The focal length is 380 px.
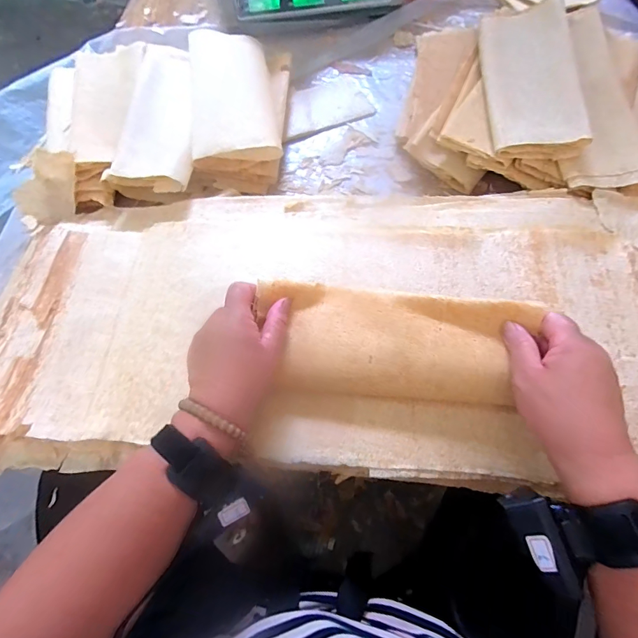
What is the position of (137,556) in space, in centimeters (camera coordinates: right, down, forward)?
(-13.3, 17.4, 28.0)

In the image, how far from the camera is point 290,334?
0.373 m

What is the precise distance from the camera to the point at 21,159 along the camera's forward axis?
62.1cm

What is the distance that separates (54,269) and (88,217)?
0.314ft

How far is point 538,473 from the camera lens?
340mm

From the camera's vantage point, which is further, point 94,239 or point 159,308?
point 94,239

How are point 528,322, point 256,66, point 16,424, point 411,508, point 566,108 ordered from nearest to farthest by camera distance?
point 528,322 < point 16,424 < point 566,108 < point 256,66 < point 411,508

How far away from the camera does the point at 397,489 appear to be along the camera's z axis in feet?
2.684

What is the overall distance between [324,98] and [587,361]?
0.556m

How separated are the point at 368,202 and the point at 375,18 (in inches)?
17.74

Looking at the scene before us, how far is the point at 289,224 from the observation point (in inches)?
18.68

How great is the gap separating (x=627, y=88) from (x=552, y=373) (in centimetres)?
47.2

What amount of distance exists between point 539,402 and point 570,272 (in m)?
0.203

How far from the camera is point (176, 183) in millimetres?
491

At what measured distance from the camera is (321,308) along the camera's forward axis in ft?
1.251

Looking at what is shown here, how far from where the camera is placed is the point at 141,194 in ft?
1.769

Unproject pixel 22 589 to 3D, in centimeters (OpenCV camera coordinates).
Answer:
(-19.8, 18.1, 25.5)

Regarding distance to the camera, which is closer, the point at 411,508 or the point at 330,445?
the point at 330,445

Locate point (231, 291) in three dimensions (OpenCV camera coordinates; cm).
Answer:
(-8.1, -2.5, 35.4)

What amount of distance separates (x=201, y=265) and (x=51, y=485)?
290mm

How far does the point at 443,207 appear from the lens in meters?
0.468

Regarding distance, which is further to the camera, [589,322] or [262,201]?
[262,201]

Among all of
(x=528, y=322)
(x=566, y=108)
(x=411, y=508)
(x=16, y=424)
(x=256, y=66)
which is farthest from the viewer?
(x=411, y=508)
